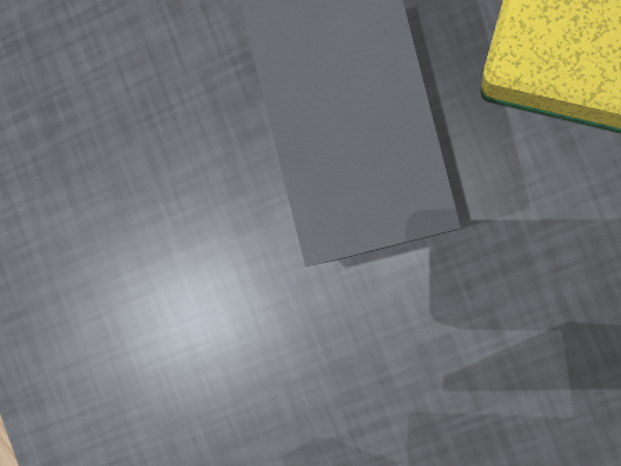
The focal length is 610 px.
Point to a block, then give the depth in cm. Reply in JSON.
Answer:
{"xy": [349, 111], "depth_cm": 16.1}

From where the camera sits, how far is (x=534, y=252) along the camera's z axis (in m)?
0.190

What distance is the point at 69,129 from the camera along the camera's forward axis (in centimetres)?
22.9

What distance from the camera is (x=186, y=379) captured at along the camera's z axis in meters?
0.219

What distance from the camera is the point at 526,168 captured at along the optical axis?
7.52 inches

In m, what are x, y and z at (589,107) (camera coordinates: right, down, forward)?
(0.078, -0.035, 0.164)

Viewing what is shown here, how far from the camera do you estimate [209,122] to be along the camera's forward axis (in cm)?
21.7

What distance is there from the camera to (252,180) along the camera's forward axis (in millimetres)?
213

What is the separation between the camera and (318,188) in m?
0.163

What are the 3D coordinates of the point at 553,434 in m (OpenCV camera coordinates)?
(0.079, 0.065, 0.189)

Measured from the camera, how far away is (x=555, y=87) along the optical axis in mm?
164
